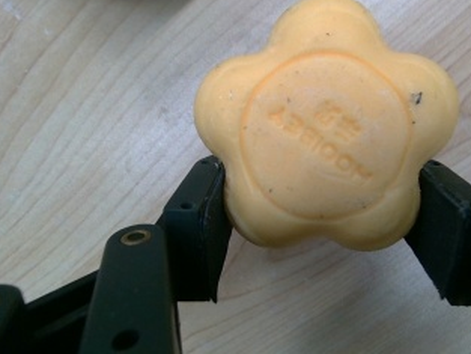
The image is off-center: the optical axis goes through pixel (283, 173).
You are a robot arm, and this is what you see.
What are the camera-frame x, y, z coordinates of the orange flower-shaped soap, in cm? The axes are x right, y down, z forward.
0.9, -0.9, 6.6
